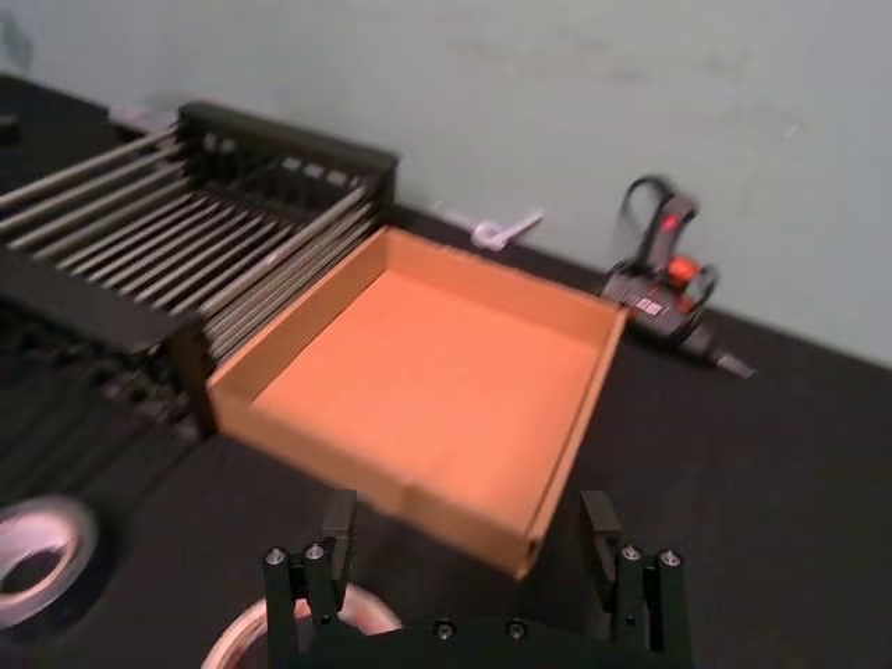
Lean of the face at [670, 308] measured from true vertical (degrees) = 55
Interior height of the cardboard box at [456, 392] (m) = 0.037
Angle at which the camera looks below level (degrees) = 42
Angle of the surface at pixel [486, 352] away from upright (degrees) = 89
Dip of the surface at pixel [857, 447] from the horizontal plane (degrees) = 0
